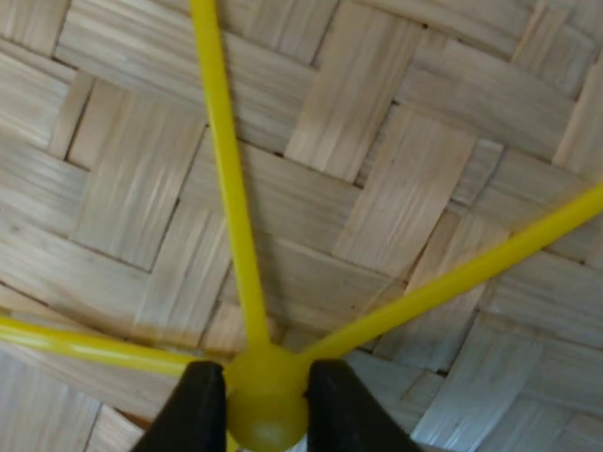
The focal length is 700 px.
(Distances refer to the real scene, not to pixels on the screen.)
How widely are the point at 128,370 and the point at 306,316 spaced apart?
0.118ft

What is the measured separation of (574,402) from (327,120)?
0.077 metres

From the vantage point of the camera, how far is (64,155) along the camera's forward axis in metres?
0.121

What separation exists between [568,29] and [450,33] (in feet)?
0.070

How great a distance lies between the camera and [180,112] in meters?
0.118

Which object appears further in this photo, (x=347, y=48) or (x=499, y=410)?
(x=499, y=410)

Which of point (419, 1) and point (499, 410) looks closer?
point (419, 1)

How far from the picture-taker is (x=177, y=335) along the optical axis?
0.128 m

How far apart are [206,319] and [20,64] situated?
0.056 metres

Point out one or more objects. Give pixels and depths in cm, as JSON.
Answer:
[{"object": "lid", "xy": [120, 173], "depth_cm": 12.1}]

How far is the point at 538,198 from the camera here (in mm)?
128

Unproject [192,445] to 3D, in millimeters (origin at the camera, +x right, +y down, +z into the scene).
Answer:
(-14, 28, 86)

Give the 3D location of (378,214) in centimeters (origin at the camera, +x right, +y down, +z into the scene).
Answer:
(1.3, -0.2, 12.5)

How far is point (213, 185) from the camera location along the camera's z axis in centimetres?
12.0

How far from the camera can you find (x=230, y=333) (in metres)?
0.128

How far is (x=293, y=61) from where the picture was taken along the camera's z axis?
0.118 m

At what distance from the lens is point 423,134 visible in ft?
0.401
